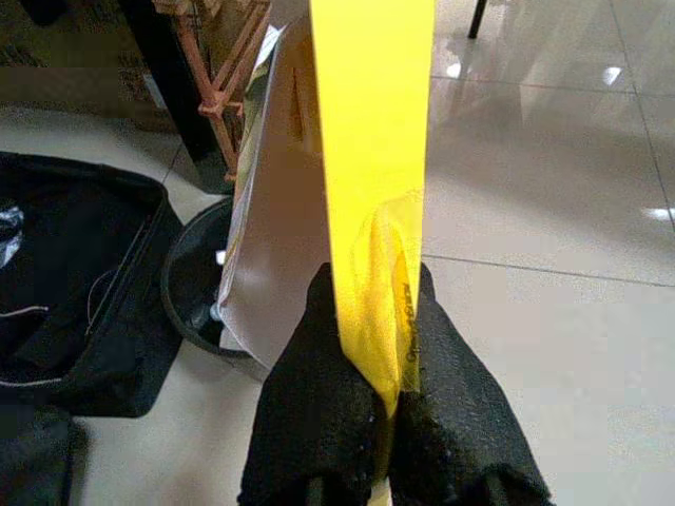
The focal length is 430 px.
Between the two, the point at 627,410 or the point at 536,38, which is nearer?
the point at 627,410

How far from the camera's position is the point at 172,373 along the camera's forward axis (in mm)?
722

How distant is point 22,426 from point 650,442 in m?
0.872

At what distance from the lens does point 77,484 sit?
0.654 metres

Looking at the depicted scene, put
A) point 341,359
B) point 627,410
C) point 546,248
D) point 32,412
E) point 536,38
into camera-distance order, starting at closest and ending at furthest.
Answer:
point 341,359 → point 32,412 → point 627,410 → point 546,248 → point 536,38

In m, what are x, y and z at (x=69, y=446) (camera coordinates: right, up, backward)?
(-0.342, -0.253, -0.542)

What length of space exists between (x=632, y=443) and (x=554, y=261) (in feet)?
1.016

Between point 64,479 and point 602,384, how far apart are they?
31.09 inches

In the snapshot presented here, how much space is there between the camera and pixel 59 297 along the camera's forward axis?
1.959 feet

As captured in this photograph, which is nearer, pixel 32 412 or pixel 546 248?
pixel 32 412

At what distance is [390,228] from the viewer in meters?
0.059

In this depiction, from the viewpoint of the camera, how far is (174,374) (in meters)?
0.722

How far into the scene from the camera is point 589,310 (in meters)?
0.735

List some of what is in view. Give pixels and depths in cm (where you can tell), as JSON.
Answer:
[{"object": "bin", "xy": [195, 285]}, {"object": "bag", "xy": [348, 179], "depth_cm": 5.7}]

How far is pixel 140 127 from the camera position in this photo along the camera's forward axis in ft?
3.215

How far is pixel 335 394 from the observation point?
5.7 cm

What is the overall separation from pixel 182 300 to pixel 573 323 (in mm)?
637

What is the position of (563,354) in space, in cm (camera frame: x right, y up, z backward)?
(37.8, -17.6, -70.2)
